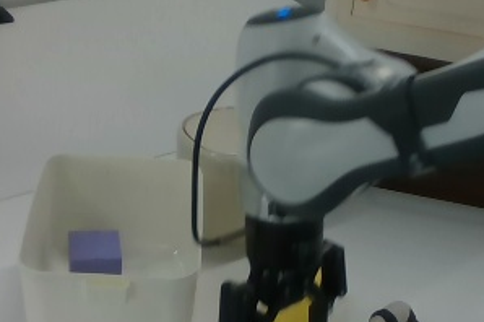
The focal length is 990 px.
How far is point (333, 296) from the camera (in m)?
1.00
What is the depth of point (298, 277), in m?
0.95
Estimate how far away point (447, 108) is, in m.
0.66
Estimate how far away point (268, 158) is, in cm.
73.5
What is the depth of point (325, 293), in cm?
97.8
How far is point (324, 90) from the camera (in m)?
0.75
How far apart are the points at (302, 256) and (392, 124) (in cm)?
25.0
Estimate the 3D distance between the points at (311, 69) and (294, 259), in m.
0.18
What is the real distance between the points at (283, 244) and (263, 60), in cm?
17.3
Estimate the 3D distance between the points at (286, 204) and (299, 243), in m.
0.15
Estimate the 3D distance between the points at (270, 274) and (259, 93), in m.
0.18
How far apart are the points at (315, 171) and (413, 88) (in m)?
0.10
